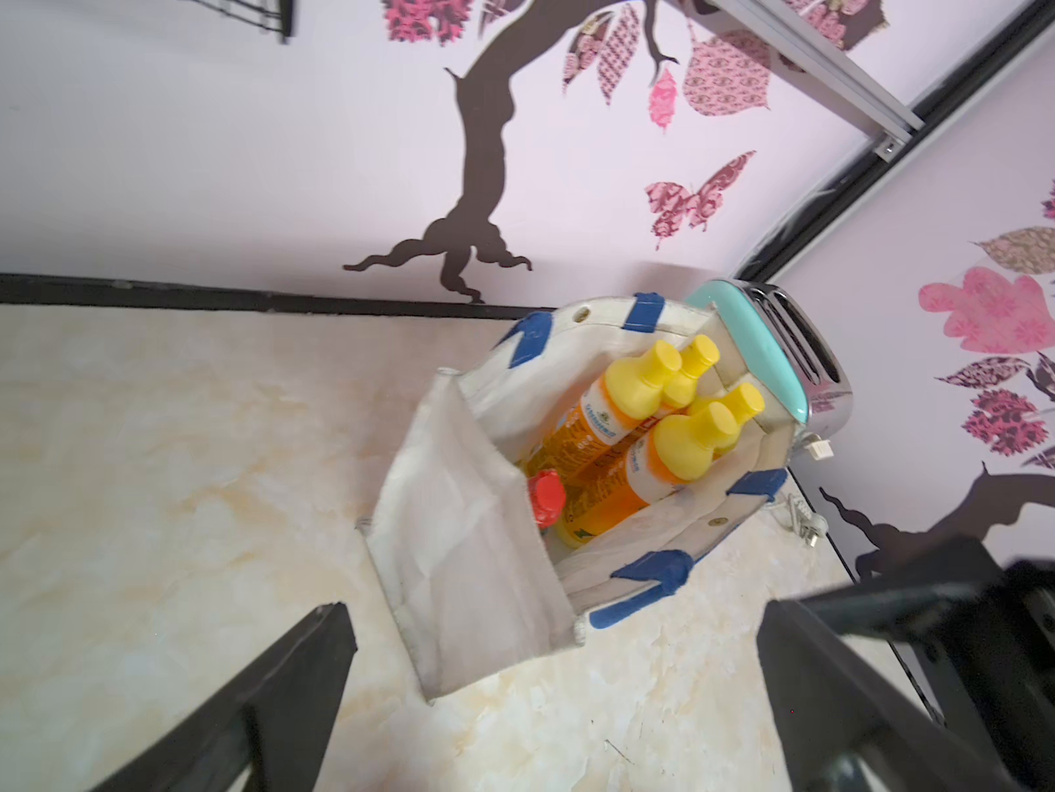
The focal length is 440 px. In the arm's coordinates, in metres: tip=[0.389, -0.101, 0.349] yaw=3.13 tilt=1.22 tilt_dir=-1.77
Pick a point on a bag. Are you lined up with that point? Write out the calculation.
Bag: at (488, 608)
Where the gripper would land if it went straight down: (340, 739)
Offset right in the image ~ 0.050 m
Offset up in the image ~ 0.054 m
Image right, in the arm's axes = (cos(yaw), sin(yaw)) = (cos(3.13), sin(3.13)) = (-1.000, 0.012)
Image up, in the arm's axes = (-sin(yaw), cos(yaw)) = (-0.012, -1.000)
Move = offset right * image right + offset up * image up = 0.050 * (-1.000, 0.012) + 0.054 * (-0.012, -1.000) = (-0.051, -0.053) m
Goal = tip + move = (0.389, -0.101) + (-0.051, -0.053) = (0.338, -0.154) m
Distance to move = sqrt((-0.051)**2 + (-0.053)**2) = 0.074 m
Lined up (within 0.02 m)? 0.074 >= 0.02, so no
